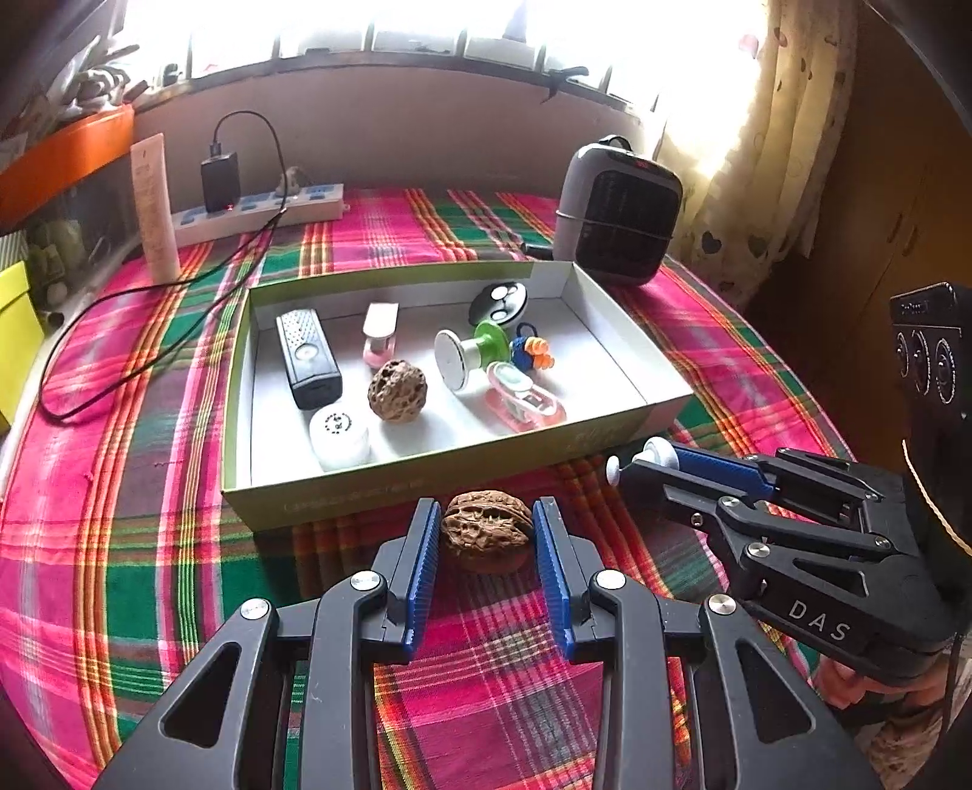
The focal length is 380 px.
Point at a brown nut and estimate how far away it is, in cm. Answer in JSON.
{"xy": [487, 527], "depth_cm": 10.8}
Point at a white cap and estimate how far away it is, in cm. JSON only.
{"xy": [339, 431], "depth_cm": 15.5}
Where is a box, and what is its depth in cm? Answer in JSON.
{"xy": [619, 391], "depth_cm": 23.6}
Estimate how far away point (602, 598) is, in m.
0.072
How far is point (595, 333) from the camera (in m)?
0.269
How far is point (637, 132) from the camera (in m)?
0.538
